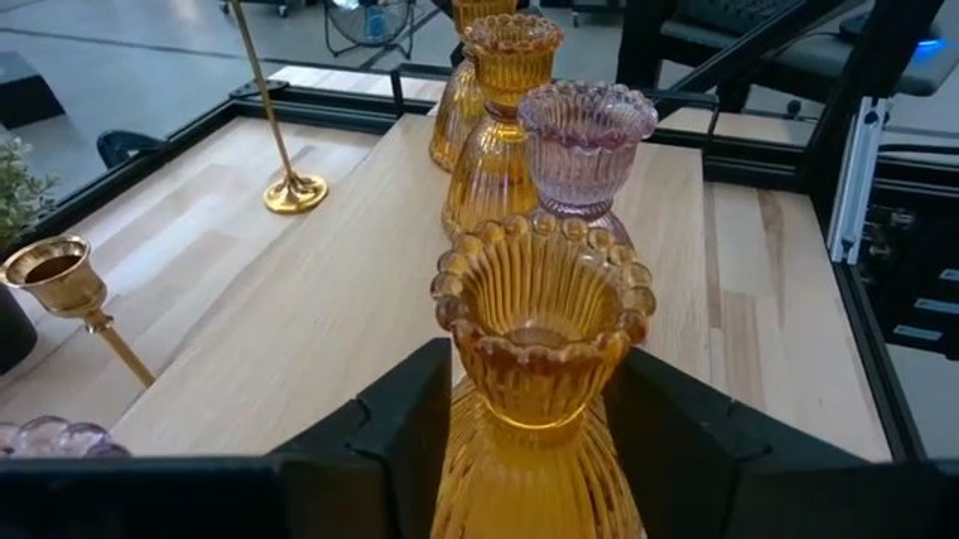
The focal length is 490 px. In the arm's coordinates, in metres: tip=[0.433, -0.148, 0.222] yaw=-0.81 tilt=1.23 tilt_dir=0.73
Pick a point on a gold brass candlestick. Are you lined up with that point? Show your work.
Gold brass candlestick: pixel (48, 270)
Going straight down, the gripper lands at: (528, 358)
Offset right in the picture ≈ -0.201 m
Offset up in the picture ≈ 0.095 m
Picture right, in the arm's axes = (cos(yaw), sin(yaw)) = (cos(-0.81), sin(-0.81)) = (0.689, -0.724)
Picture up, in the arm's axes = (-sin(yaw), cos(yaw)) = (0.724, 0.689)
Move = offset right · picture right + offset up · picture up = -0.201 · (0.689, -0.724) + 0.095 · (0.724, 0.689) = (-0.070, 0.211) m
Goal = tip + move = (0.433, -0.148) + (-0.070, 0.211) = (0.363, 0.063) m
Length of the move = √((-0.070)² + 0.211²) = 0.222 m
Lined up (within 0.02 m)? 0.222 ≥ 0.02, so no
